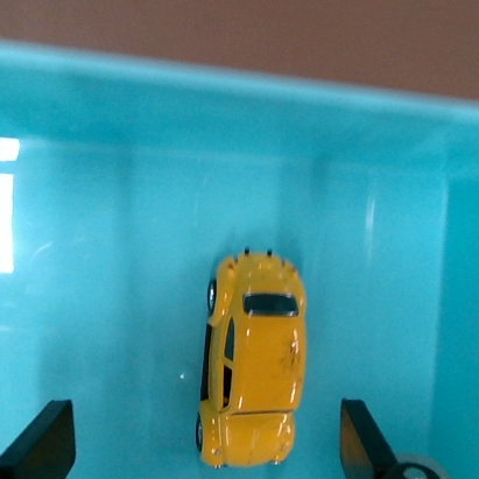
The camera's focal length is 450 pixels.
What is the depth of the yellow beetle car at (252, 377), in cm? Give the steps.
Actual size ≈ 9.6 cm
Endpoints: (245, 467), (263, 253)
Size in pixels = √((263 − 245)² + (467 − 253)²) = 215 px
Distance = focal length × actual size ÷ size in pixels = 450 × 9.6 ÷ 215 = 20.1 cm
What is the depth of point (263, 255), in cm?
21.1
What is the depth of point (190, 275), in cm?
22.2
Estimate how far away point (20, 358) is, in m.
0.20
